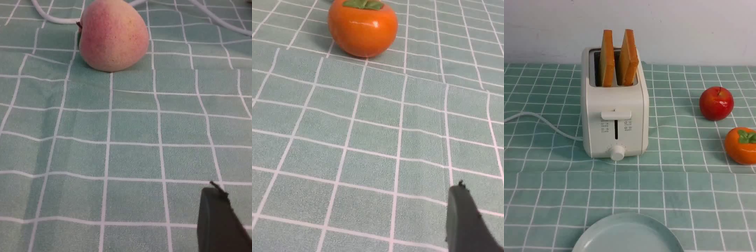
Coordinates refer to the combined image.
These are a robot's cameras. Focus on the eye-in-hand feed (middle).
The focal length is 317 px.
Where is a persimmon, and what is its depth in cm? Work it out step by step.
Location: (363, 27)
Edges: (329, 29), (397, 29)
Size in the image = 397 - 329 = 68 px
Actual size ≈ 8.0 cm
Distance = focal length * actual size / size in the image = 317 * 8.0 / 68 = 37.3 cm
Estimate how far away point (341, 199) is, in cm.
24.3
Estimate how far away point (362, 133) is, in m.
0.30
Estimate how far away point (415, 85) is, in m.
0.36
